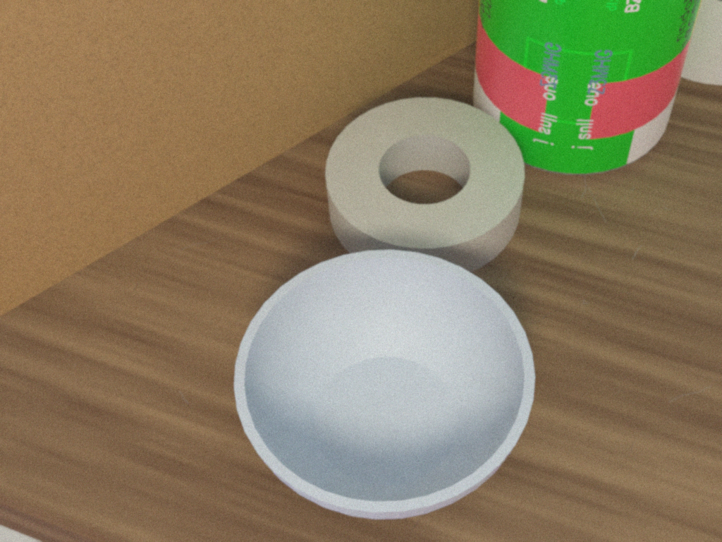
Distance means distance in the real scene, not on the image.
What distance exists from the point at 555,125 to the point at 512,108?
17 mm

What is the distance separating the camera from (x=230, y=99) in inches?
14.31

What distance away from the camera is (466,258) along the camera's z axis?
35.6cm

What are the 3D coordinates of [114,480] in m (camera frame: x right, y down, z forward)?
(-0.076, 0.064, 0.325)

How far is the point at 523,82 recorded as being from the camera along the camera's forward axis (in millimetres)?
356

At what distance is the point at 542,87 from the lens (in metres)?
0.35

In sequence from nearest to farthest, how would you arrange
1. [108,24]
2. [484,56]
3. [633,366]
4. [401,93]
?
1. [108,24]
2. [633,366]
3. [484,56]
4. [401,93]

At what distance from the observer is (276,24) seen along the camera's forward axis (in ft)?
1.16

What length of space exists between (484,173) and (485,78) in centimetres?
3.7

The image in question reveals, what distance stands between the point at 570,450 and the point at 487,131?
0.390 feet

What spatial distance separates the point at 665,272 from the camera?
36.1 cm

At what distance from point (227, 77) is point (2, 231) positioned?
0.09 meters

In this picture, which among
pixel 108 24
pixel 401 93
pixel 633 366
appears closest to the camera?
pixel 108 24

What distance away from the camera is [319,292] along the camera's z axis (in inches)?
13.02

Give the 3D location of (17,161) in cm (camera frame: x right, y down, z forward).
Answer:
(-10.5, -3.4, 32.2)

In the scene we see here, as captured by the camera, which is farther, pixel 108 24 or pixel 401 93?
pixel 401 93

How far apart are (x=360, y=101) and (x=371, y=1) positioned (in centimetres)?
4.6

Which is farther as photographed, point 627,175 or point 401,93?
point 401,93

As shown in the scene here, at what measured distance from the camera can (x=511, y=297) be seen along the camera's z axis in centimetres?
35.8

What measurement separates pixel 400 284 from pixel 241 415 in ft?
0.23

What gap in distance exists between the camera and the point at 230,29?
0.34 m

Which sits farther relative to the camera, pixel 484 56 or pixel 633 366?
pixel 484 56

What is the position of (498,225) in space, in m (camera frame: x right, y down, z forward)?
(0.046, -0.015, 0.353)
